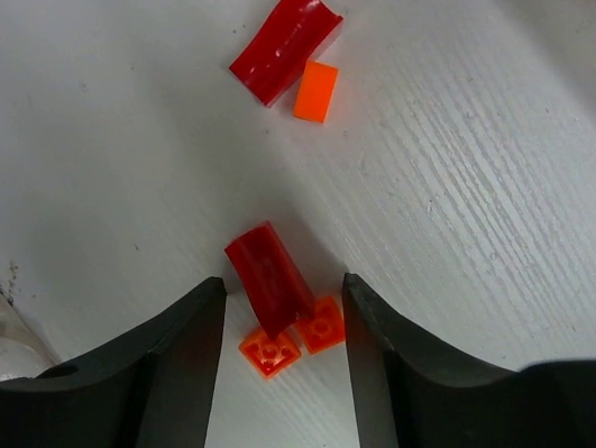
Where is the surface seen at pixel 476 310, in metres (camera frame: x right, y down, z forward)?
(0.062, 0.030, 0.152)

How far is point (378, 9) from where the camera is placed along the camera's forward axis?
0.134 meters

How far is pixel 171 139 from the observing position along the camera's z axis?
0.143 meters

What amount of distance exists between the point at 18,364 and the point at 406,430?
0.497ft

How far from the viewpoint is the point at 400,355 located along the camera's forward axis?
0.080 m

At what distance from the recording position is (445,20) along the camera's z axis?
5.28 inches

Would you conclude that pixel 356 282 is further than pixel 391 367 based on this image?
Yes

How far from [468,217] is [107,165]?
0.120m

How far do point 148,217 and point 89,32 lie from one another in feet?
0.198

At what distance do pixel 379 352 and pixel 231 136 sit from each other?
3.42 inches

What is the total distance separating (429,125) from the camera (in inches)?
5.53

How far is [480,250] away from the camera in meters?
0.148

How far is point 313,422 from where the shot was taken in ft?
0.532

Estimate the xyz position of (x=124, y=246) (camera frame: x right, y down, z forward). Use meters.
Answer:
(-0.059, 0.008, 0.151)

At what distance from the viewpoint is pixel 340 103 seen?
0.459ft

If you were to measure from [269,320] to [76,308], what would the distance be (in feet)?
0.230

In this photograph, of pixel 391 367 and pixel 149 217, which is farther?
pixel 149 217

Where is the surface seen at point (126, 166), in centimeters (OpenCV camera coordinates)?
(-5.6, -1.9, 14.5)

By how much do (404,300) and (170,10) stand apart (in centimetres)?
12.0

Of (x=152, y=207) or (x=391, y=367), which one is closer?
(x=391, y=367)

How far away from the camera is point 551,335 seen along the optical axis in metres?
0.153
